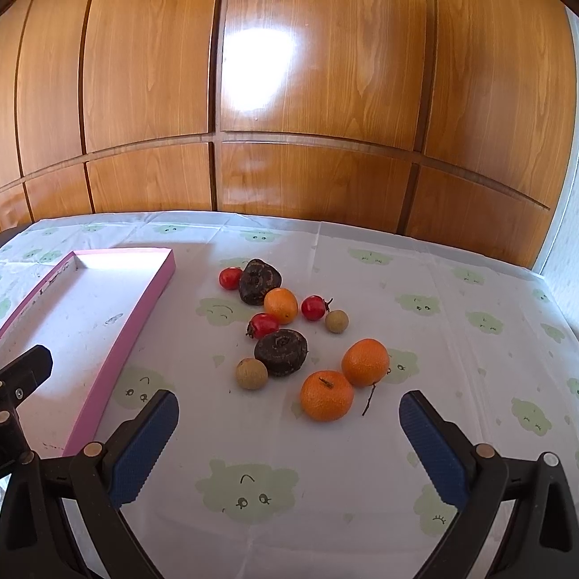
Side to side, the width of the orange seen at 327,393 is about 39mm.
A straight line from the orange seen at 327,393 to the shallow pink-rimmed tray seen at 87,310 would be 284mm long.
